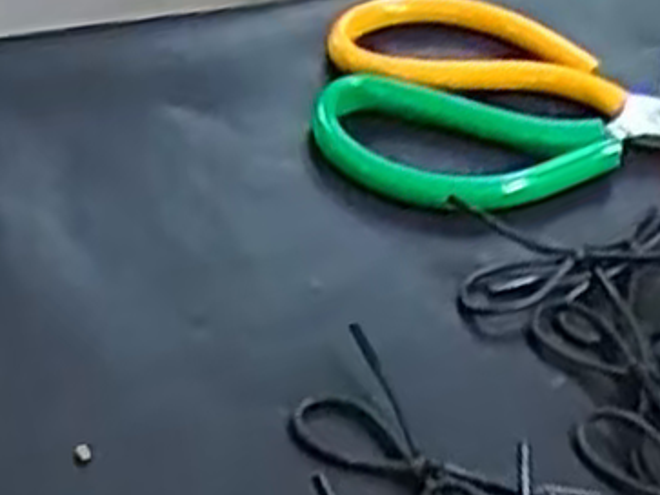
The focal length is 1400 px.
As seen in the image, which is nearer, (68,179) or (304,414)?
(304,414)

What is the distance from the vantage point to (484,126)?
0.467 metres

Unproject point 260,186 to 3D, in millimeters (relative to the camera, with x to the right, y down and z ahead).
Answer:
(-22, -19, 440)

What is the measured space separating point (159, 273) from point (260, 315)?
36mm

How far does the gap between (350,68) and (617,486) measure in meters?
0.180

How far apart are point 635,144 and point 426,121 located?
70 millimetres

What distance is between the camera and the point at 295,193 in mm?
438

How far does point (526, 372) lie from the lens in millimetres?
391

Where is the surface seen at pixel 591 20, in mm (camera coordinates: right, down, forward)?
(105, -91, 555)

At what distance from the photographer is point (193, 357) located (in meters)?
0.384

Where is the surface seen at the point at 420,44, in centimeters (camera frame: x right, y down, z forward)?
(3.3, -7.3, 50.3)

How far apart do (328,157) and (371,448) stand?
11.4cm

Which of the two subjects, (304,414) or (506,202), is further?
(506,202)

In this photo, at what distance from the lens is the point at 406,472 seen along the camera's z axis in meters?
0.354

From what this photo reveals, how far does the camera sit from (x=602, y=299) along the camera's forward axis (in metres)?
0.408

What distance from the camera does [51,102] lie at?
461 millimetres

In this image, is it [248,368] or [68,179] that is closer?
[248,368]

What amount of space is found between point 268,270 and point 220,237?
0.023 meters

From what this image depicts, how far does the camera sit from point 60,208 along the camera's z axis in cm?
42.8

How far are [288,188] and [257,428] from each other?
0.096m

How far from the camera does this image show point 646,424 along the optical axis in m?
0.369
